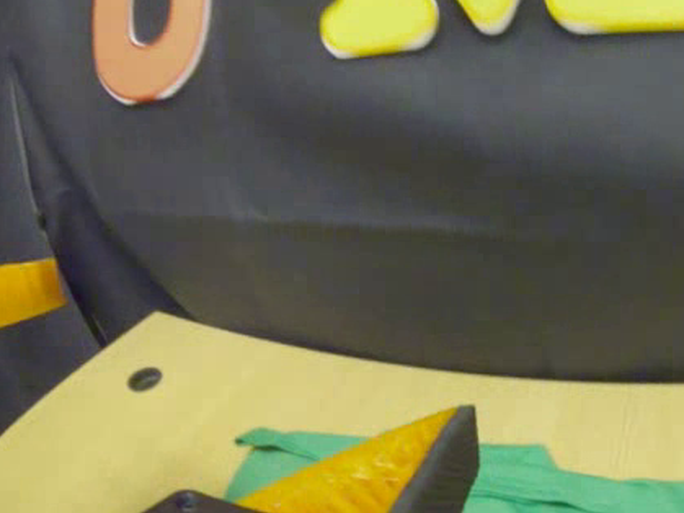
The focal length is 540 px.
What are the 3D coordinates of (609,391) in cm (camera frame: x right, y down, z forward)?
(23.3, 14.9, 42.7)

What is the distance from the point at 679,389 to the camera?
39.1 centimetres

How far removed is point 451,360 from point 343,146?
26.4 centimetres

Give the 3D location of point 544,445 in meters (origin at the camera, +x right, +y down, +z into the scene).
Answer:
(0.153, 0.186, 0.397)

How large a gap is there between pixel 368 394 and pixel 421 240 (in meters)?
0.20

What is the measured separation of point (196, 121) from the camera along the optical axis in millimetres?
560

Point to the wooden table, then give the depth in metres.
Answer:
(595, 414), 0.410 metres

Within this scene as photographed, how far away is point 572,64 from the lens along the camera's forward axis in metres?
0.31

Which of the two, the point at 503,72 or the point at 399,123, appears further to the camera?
the point at 399,123

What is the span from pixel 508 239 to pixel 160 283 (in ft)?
1.81

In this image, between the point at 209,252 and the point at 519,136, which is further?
the point at 209,252

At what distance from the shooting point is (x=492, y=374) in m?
0.52

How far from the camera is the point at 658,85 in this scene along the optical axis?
28.4 cm

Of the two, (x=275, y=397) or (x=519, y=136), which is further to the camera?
(x=275, y=397)

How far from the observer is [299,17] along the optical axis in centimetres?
43.2

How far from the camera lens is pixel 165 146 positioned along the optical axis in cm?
60.5

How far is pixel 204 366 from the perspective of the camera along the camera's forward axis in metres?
0.66

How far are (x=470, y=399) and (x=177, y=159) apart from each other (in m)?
0.44
